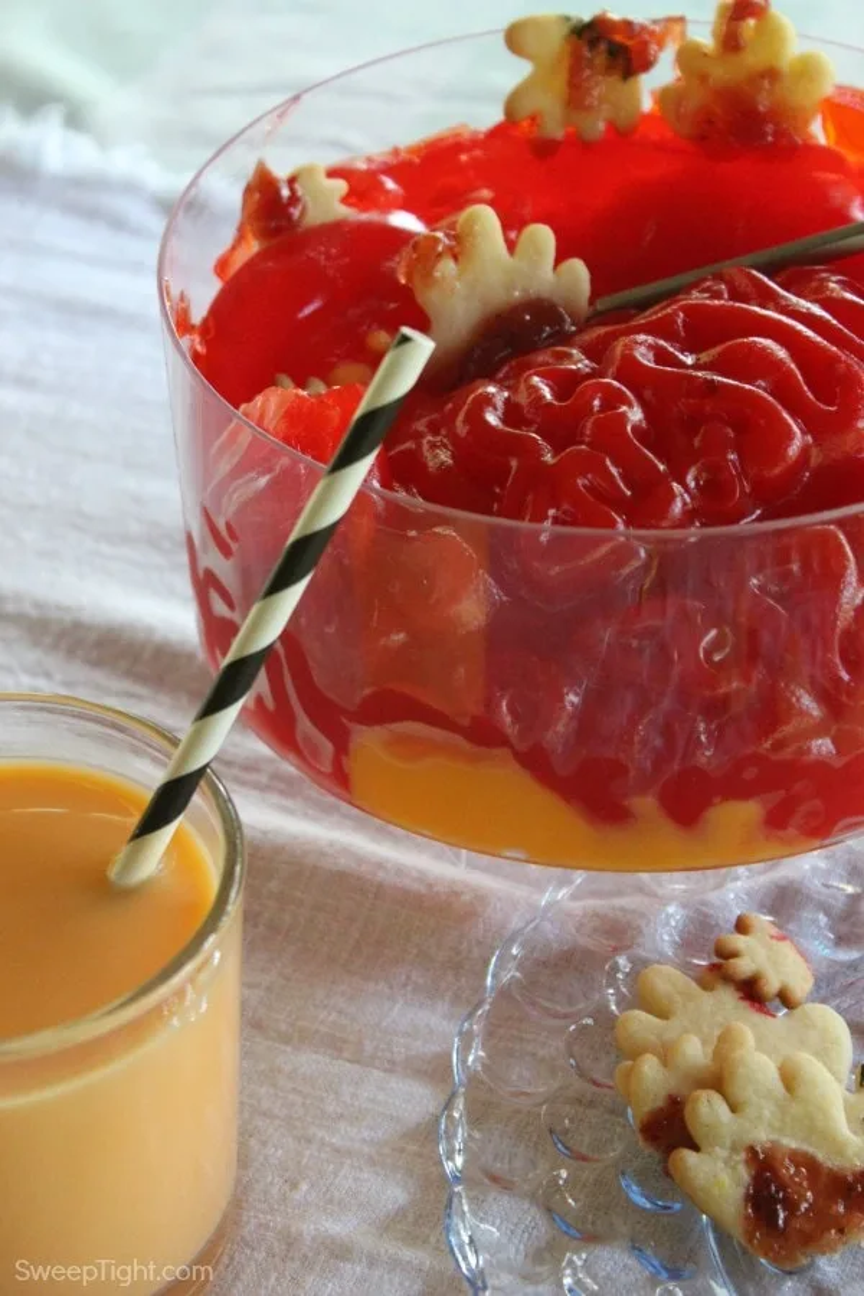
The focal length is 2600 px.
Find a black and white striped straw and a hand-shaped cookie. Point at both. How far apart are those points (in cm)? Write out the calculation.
Black and white striped straw: at (272, 609), depth ≈ 55.5 cm
Hand-shaped cookie: at (719, 1011), depth ≈ 64.6 cm
Difference across the image ≈ 14.4 cm
Depth difference = 64.6 − 55.5 = 9.1 cm
Straight-line distance = √(difference across the image² + depth difference²) = √(14.4² + 9.1²) = 17.0 cm
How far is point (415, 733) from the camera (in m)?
0.619
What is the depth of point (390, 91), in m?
0.798
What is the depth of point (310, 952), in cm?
70.0
